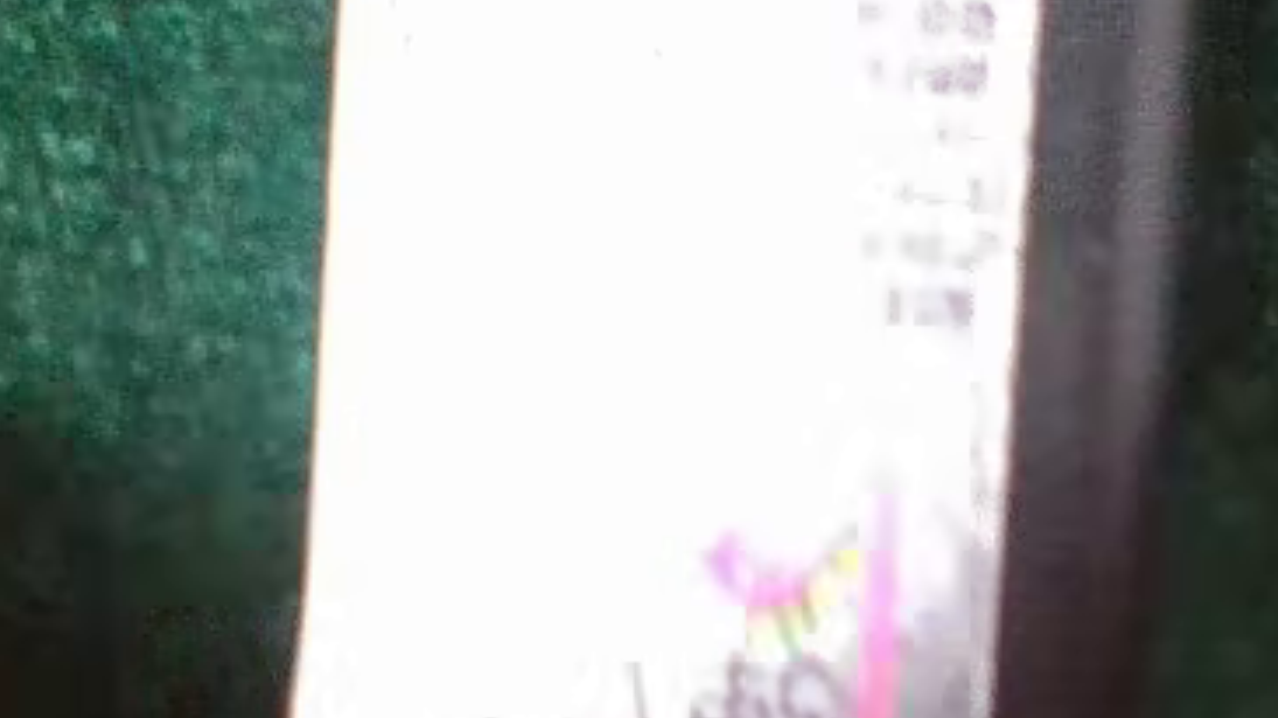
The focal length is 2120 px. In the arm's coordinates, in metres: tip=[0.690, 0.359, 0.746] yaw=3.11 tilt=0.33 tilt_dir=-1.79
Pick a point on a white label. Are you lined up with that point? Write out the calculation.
White label: pixel (684, 145)
Going straight down, the gripper lands at: (655, 632)
Error right in the picture ~ -0.001 m
Error up in the picture ~ 0.031 m
Picture right, in the arm's axes = (cos(yaw), sin(yaw)) = (cos(3.11), sin(3.11)) = (-1.000, 0.032)
Picture up, in the arm's axes = (-sin(yaw), cos(yaw)) = (-0.032, -1.000)
Move = error right * picture right + error up * picture up = -0.001 * (-1.000, 0.032) + 0.031 * (-0.032, -1.000) = (0.000, -0.031) m
New position = tip + move = (0.690, 0.359) + (0.000, -0.031) = (0.690, 0.328) m
Length of the move = sqrt(0.000**2 + (-0.031)**2) = 0.031 m
Lined up (within 0.02 m)? 0.031 >= 0.02, so no
